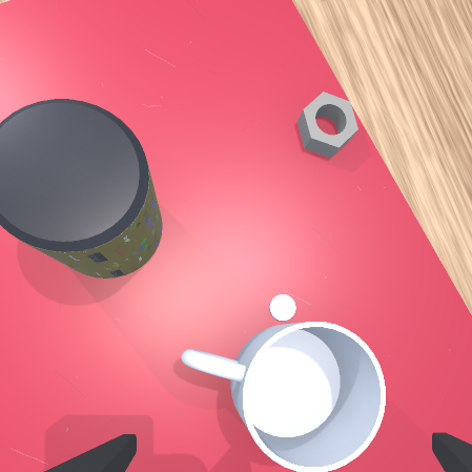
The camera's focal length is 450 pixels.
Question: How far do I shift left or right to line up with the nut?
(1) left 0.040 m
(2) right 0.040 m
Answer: (2)

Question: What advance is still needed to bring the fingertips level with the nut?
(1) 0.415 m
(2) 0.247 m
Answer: (2)

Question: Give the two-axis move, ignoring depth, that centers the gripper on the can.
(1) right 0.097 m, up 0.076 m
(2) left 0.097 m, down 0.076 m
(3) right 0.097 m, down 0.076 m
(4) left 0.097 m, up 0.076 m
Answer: (4)

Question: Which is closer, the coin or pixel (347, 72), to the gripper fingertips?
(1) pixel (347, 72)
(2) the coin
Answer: (2)

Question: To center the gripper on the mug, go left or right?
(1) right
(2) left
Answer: (1)

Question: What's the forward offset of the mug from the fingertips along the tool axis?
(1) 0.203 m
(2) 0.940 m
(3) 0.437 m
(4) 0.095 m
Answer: (1)

